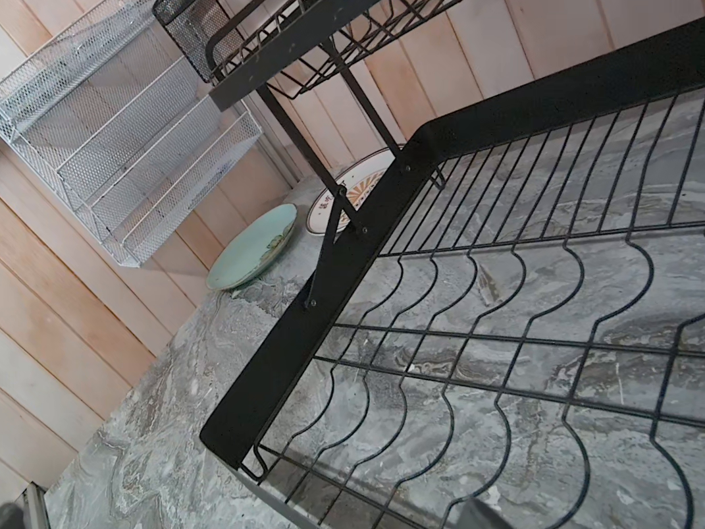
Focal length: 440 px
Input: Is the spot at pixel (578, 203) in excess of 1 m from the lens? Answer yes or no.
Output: no
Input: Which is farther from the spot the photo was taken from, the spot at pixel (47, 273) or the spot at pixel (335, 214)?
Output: the spot at pixel (47, 273)
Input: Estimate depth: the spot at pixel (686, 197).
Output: roughly 0.367 m
